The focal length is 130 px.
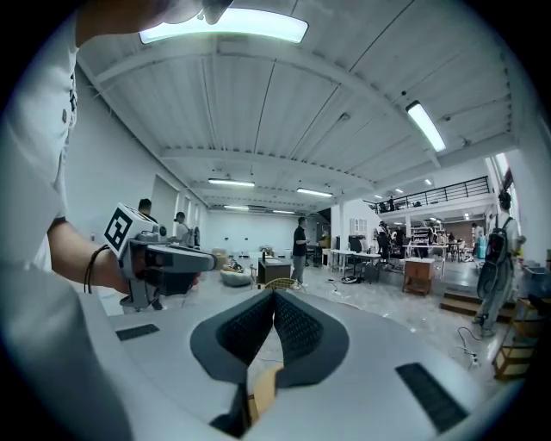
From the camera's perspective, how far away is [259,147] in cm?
229.2

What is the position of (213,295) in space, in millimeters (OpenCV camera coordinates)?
(-1201, 1455, 2219)

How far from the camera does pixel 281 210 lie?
551.3cm

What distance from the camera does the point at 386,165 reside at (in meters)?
2.337

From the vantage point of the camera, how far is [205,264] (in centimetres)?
16.9

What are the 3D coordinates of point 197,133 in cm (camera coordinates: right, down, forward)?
(-130.4, -151.1, 177.0)

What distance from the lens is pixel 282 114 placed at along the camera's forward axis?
1517 mm

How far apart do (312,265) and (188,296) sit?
4708mm

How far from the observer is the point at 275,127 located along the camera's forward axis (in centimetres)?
175.5

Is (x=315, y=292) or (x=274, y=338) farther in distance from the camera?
(x=315, y=292)

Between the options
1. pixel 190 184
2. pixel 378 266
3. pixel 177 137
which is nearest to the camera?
pixel 177 137

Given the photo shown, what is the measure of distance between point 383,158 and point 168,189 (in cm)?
533.2

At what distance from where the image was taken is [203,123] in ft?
5.157

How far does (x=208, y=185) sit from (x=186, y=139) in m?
2.107

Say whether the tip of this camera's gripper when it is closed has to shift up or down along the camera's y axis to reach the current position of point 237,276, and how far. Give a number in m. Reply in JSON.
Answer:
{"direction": "down", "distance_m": 1.234}

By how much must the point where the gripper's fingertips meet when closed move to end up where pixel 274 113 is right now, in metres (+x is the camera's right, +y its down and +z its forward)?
(0.011, -1.575, 1.387)

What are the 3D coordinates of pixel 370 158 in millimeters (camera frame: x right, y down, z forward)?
(2080, -1364, 2242)

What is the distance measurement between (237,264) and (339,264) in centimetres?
368.0

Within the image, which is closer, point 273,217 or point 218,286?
point 218,286

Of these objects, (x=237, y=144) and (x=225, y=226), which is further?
(x=225, y=226)

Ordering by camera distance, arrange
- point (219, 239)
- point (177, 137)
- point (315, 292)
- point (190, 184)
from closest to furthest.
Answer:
1. point (177, 137)
2. point (315, 292)
3. point (190, 184)
4. point (219, 239)

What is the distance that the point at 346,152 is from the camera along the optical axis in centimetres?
220.7

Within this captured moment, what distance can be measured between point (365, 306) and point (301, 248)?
175.4 cm

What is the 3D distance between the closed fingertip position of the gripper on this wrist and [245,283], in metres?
3.276

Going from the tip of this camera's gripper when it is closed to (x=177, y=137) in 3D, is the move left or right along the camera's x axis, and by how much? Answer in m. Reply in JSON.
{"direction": "left", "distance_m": 1.719}

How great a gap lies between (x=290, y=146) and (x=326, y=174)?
121.0cm

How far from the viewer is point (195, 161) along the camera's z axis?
260.5cm
